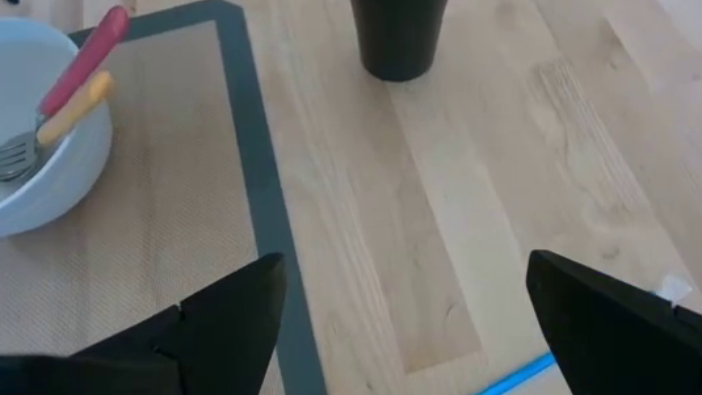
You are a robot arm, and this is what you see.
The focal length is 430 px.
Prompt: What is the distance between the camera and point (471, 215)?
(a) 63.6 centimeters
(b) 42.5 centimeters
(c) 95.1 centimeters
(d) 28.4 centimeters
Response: d

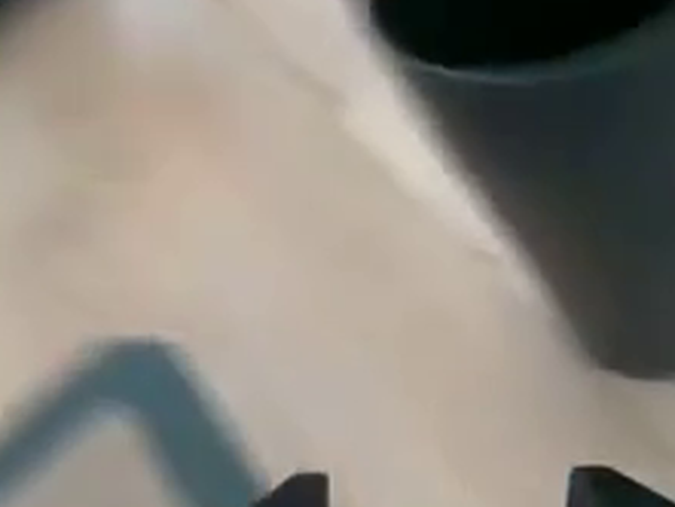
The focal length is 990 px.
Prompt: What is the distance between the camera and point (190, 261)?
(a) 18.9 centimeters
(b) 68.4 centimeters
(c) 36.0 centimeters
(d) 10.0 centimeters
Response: c

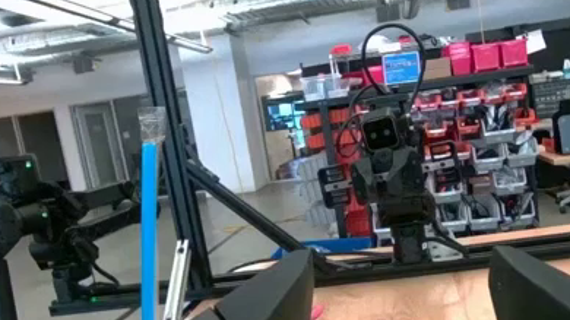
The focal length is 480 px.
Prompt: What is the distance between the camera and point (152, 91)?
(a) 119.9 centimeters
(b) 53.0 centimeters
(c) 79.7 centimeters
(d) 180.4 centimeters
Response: c

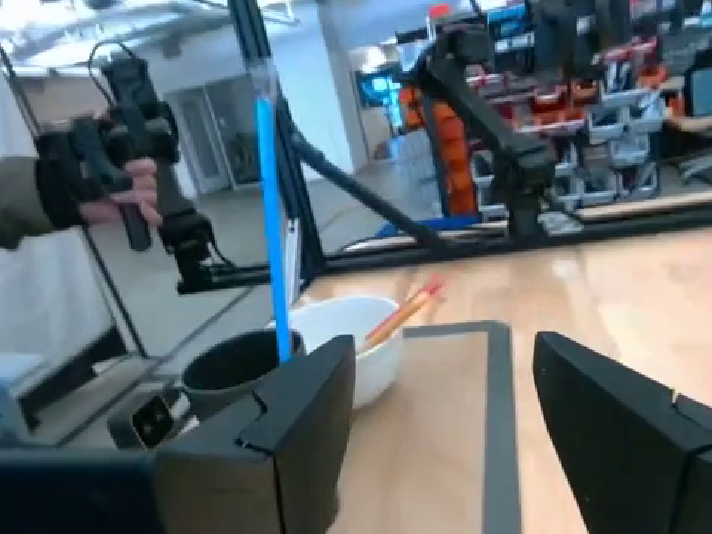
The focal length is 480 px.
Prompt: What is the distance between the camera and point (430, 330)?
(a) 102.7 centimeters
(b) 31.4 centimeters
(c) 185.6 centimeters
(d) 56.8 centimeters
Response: d

